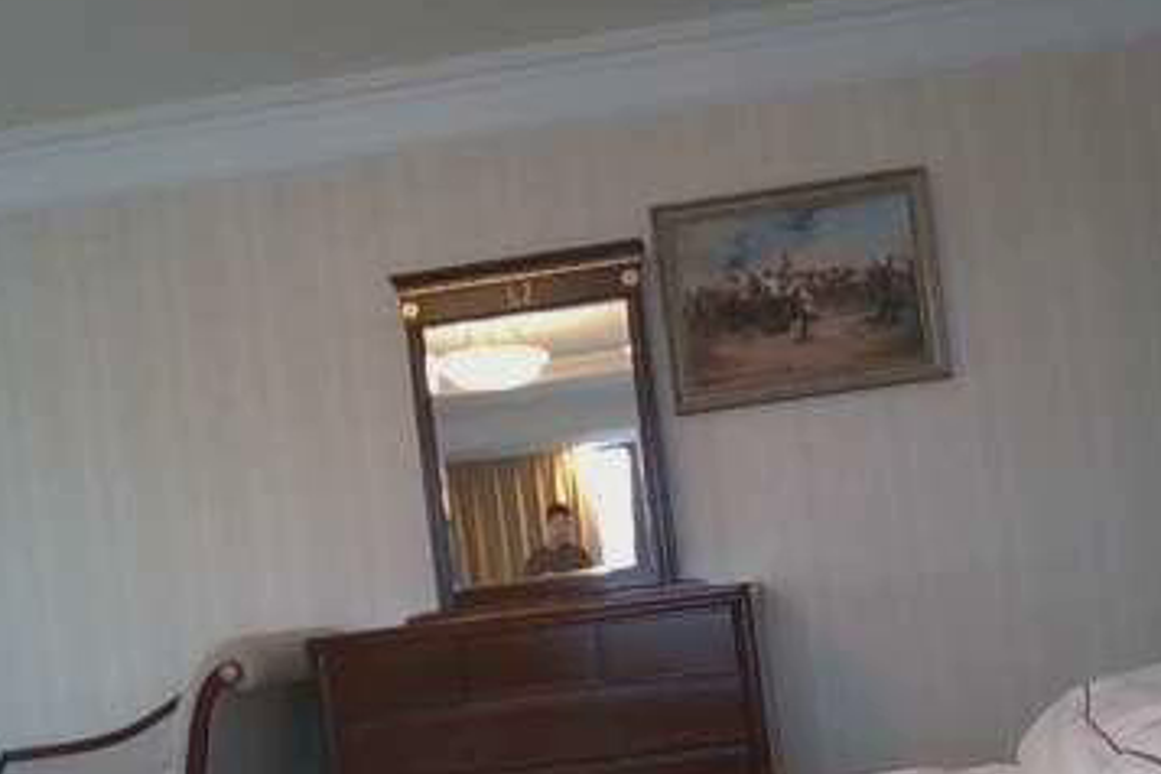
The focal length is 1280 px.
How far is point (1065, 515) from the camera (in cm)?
342.1
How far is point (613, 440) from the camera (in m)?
3.50
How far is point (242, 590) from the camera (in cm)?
359.6
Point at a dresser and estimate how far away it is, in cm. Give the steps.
Position in the image: (626, 687)
Opposite edges: (325, 717), (759, 677)
Size in the image = √((759 − 325)² + (717 − 677)²) = 436 px
Physical size ≈ 108.7 cm
Distance from the camera = focal length × physical size / size in the image = 1280 × 108.7 / 436 = 319.1 cm
